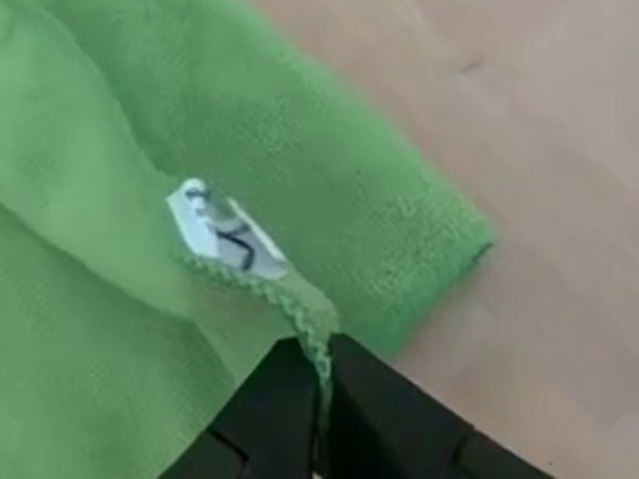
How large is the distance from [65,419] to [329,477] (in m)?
0.114

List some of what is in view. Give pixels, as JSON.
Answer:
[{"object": "small white tag", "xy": [225, 232]}]

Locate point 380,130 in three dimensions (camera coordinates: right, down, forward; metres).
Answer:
(0.015, -0.028, 0.195)

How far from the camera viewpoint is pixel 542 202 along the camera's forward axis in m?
0.191

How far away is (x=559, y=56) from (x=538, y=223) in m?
0.046

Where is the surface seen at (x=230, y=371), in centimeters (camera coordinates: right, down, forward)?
(-2.2, 3.3, 18.4)

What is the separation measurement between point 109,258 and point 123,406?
0.038m

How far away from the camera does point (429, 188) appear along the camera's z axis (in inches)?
7.46

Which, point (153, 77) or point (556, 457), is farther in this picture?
point (153, 77)

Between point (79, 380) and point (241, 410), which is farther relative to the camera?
point (79, 380)

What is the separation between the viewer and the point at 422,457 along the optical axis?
7.0 centimetres

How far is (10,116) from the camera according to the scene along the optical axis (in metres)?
0.200

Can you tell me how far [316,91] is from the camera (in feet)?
0.650

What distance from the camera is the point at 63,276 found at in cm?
19.4

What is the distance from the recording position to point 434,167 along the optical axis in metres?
0.196

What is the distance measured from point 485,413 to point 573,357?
2.4cm

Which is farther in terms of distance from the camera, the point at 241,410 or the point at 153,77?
the point at 153,77

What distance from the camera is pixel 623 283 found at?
185mm
